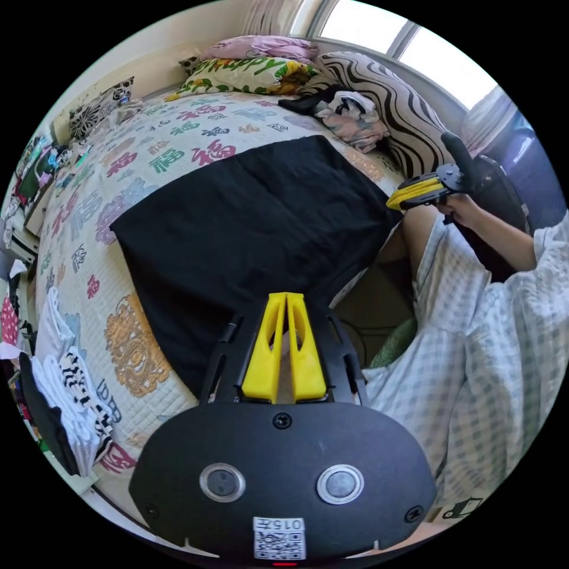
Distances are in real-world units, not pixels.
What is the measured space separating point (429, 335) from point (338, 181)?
459 mm

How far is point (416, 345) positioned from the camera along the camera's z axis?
0.875 ft

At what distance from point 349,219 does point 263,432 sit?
0.45m

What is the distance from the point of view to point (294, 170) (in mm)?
394

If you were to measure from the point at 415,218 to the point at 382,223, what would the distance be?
193mm

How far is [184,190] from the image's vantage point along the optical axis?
12.69 inches

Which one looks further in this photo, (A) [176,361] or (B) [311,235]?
(B) [311,235]

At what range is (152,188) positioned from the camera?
32.3cm

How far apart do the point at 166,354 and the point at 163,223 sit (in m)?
0.28

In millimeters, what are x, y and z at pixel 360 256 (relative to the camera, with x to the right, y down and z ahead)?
(181, -82, 387)

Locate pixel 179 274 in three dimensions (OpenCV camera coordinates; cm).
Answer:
(-20.2, -3.0, 27.3)

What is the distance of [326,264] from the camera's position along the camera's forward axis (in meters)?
0.35

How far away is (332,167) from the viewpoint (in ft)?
1.40

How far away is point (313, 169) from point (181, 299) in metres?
0.48

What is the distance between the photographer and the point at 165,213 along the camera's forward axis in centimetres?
30.3

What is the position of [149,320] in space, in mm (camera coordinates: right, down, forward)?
(-260, 58, 246)

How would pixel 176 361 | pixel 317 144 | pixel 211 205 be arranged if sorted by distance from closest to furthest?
1. pixel 176 361
2. pixel 211 205
3. pixel 317 144

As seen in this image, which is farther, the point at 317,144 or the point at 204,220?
the point at 317,144

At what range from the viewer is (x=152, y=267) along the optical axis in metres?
0.27

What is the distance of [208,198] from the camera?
32.6 cm

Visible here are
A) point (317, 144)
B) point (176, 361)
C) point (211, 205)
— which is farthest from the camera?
point (317, 144)

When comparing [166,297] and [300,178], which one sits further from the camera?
[300,178]

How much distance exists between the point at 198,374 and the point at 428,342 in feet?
1.45
